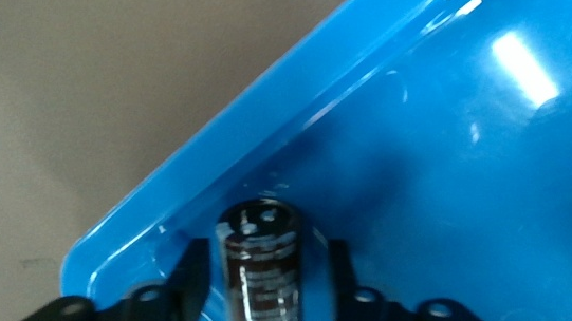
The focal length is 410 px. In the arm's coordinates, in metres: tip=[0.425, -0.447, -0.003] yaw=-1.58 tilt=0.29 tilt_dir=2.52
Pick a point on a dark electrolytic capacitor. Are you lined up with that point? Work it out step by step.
Dark electrolytic capacitor: at (260, 280)
Going straight down, the gripper lands at: (267, 275)
Gap right in the picture ≈ 0.005 m
Gap up in the picture ≈ 0.019 m
Picture right, in the arm's axes = (cos(yaw), sin(yaw)) = (cos(-1.58), sin(-1.58)) = (-0.009, -1.000)
Picture up, in the arm's axes = (-sin(yaw), cos(yaw)) = (1.000, -0.009)
Move = gap right * picture right + gap up * picture up = 0.005 * (-0.009, -1.000) + 0.019 * (1.000, -0.009) = (0.019, -0.005) m
Goal = tip + move = (0.425, -0.447) + (0.019, -0.005) = (0.444, -0.452) m
Length of the move = sqrt(0.019^2 + (-0.005)^2) = 0.01965 m
Lined up (within 0.02 m)? 0.01965 < 0.02, so yes
